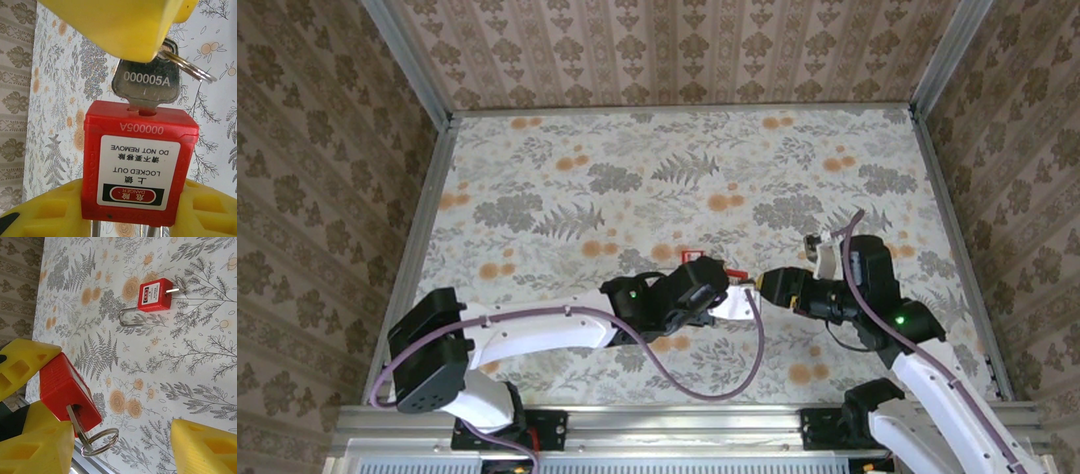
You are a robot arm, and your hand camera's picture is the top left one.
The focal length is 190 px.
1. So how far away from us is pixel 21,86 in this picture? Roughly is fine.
24 inches
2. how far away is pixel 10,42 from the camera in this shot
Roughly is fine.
23 inches
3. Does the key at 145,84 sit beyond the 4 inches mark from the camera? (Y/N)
N
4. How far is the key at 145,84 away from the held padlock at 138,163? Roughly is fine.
1 inch
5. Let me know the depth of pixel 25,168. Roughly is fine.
22 inches
